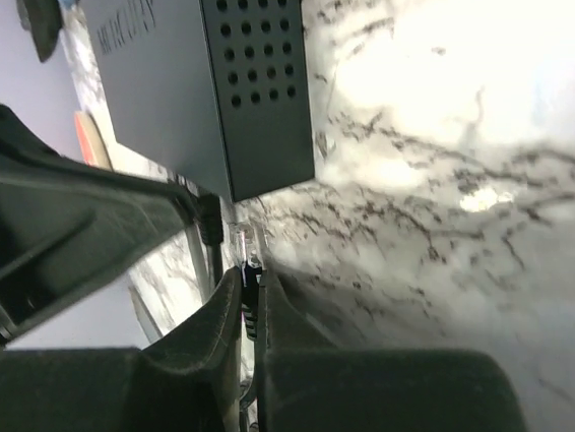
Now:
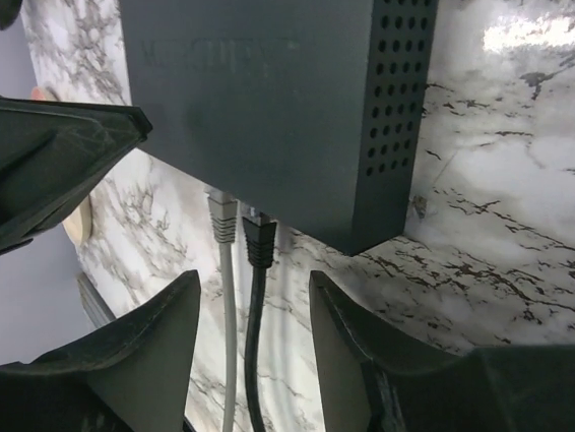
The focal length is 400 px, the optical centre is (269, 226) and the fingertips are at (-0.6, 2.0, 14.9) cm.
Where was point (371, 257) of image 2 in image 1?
[297, 215]
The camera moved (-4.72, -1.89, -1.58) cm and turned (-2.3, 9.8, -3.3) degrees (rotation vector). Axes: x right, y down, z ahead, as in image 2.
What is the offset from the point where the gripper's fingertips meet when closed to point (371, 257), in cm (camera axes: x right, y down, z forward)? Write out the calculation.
Same point in image 1: (297, 215)
Lens distortion: small
Without the rotation = (297, 215) rotated by (2.3, -9.8, 3.3) degrees = (229, 198)
Disparity in x = 229 - 371 = -142 px
Pixels from centre = 229 - 269 = -40 px
Depth = (focal length * move right - pixels from centre * move ahead) / disparity = (400 * (-4.72) - (-40) * (-1.58)) / (-142) = (-1888 - 63.2) / (-142) = -1951.2 / (-142) = 13.7 cm
Right of the camera = (x - centre x) * depth / focal length = (371 - 269) * 13.7 / 400 = 3.5 cm
Down from the camera = (y - centre y) * depth / focal length = (257 - 226) * 13.7 / 400 = 1.1 cm
Offset = (right, down, depth) - fingertips = (3.5, 1.1, 13.7) - (-0.6, 2.0, 14.9) = (4.1, -0.9, -1.2) cm
Between the fingers? maybe
